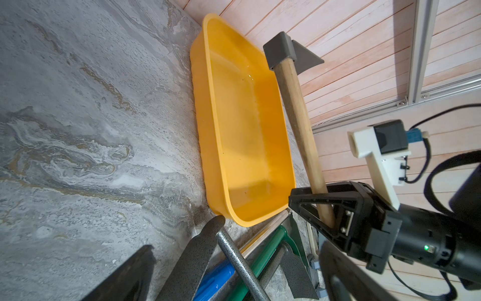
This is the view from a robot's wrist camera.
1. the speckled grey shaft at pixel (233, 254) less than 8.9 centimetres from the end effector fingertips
No.
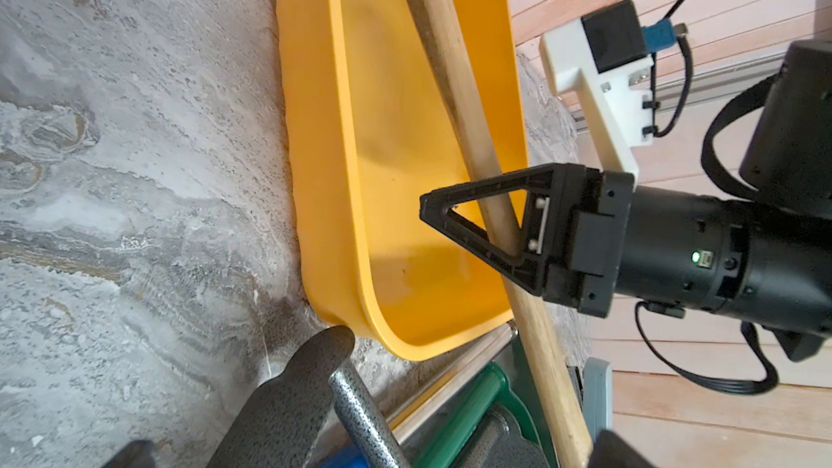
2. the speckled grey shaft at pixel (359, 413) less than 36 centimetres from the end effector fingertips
Yes.
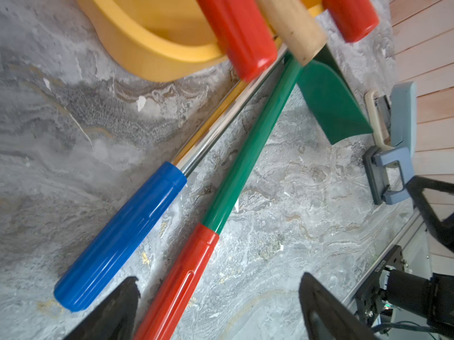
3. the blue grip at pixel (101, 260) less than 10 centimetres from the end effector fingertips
Yes.
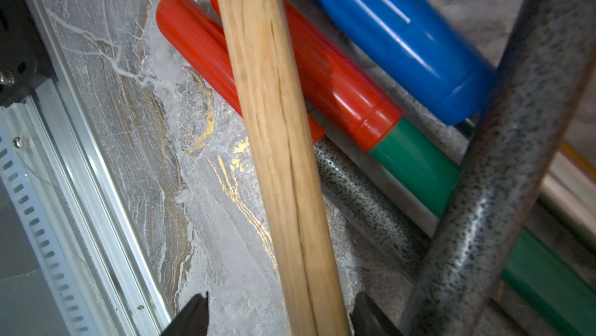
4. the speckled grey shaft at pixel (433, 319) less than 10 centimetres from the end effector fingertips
Yes.
